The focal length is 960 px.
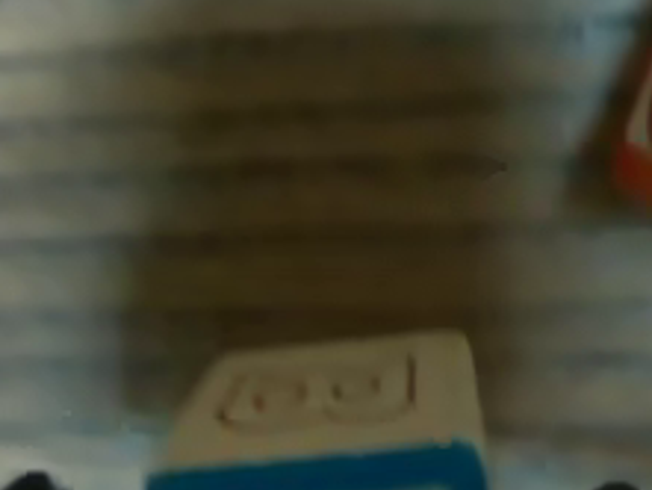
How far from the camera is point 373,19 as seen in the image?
0.10 metres

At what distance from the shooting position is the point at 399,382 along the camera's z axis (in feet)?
0.32

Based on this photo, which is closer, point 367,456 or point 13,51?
point 367,456

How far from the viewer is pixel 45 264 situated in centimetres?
11.3

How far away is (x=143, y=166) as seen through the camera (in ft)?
0.36

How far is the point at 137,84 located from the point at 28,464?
0.05 meters

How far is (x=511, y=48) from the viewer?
0.10 m

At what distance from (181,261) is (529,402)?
4.3 centimetres

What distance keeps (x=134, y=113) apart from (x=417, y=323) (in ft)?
0.13

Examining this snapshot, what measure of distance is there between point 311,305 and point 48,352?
0.105 feet

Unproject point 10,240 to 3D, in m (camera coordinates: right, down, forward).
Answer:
(-0.037, -0.001, 0.113)

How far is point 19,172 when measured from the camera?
111 millimetres

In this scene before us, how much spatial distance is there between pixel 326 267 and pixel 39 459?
4.3cm

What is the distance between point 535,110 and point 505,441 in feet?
0.12

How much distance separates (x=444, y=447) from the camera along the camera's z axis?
0.08m

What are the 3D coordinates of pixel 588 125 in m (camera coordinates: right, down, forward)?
(0.029, -0.013, 0.103)

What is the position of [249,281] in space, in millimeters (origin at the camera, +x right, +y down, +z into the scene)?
(-9, 4, 111)

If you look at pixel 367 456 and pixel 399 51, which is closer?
pixel 367 456

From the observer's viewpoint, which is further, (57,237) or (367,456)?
(57,237)

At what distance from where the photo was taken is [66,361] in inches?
4.55

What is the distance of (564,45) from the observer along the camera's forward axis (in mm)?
102
